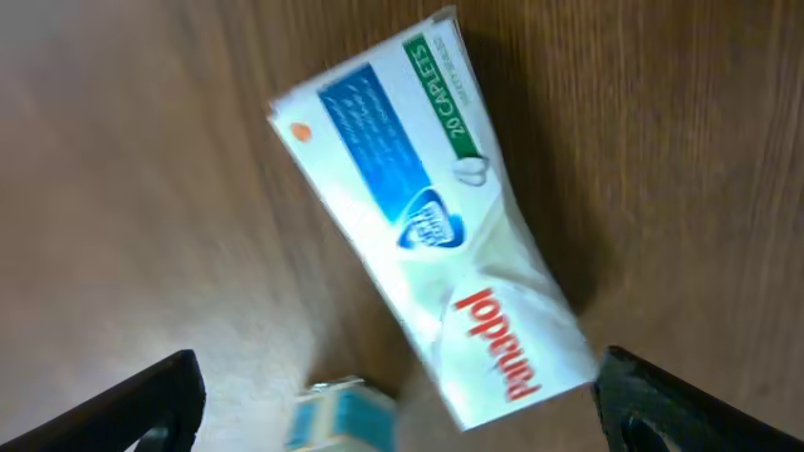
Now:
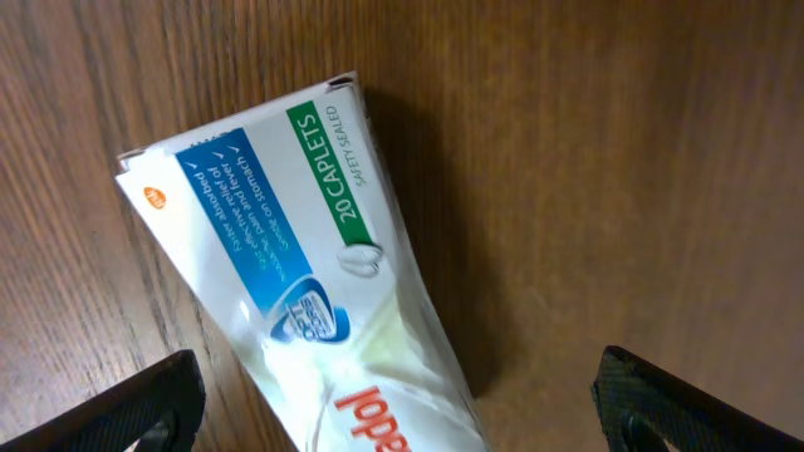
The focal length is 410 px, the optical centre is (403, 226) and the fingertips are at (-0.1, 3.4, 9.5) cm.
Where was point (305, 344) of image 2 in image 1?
[427, 250]
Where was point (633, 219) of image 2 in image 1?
[719, 125]
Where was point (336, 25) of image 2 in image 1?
out of view
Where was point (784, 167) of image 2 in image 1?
out of view
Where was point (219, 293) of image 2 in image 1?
[354, 209]
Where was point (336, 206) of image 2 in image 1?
[447, 124]
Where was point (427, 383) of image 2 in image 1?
[534, 283]
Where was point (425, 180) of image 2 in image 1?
[512, 107]
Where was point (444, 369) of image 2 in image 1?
[547, 272]
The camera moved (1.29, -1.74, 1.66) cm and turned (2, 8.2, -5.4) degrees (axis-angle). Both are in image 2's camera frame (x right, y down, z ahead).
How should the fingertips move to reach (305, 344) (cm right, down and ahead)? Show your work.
Same point in image 1: (427, 250)
Lens distortion: small
With the camera's turn undone = (427, 250) rotated by (-2, -8.2, 5.4) degrees = (365, 264)
Disparity in y = 264 - 344 = -80 px
Pixels from centre = 264 - 226 = 38 px
Depth = (focal length * move down - pixels from centre * move ahead) / disparity = (410 * (-1.74) - 38 * 1.66) / (-80) = (-713.4 - 63.08) / (-80) = -776.48 / (-80) = 9.7 cm
Right of the camera = (x - centre x) * depth / focal length = (305 - 403) * 9.7 / 410 = -2.3 cm
Down from the camera = (y - centre y) * depth / focal length = (344 - 226) * 9.7 / 410 = 2.8 cm
Offset = (right, down, depth) - fingertips = (-2.3, 2.8, 9.7) - (-0.1, 3.4, 9.5) = (-2.2, -0.6, 0.2) cm
Would closing now pinch that exact spot? maybe
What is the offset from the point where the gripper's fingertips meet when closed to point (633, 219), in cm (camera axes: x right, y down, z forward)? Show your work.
Same point in image 1: (719, 125)
Lens distortion: small
With the camera's turn undone = (719, 125) rotated by (-2, -8.2, 5.4) degrees = (639, 173)
Disparity in y = 173 - 219 = -46 px
Pixels from centre = 173 - 226 = -53 px
Depth = (focal length * move down - pixels from centre * move ahead) / disparity = (410 * (-1.74) - (-53) * 1.66) / (-46) = (-713.4 - (-87.98)) / (-46) = -625.42 / (-46) = 13.6 cm
Right of the camera = (x - centre x) * depth / focal length = (633 - 403) * 13.6 / 410 = 7.6 cm
Down from the camera = (y - centre y) * depth / focal length = (219 - 226) * 13.6 / 410 = -0.2 cm
Offset = (right, down, depth) - fingertips = (7.6, -0.2, 13.6) - (-0.1, 3.4, 9.5) = (7.7, -3.6, 4.1) cm
Would closing now pinch that exact spot? no
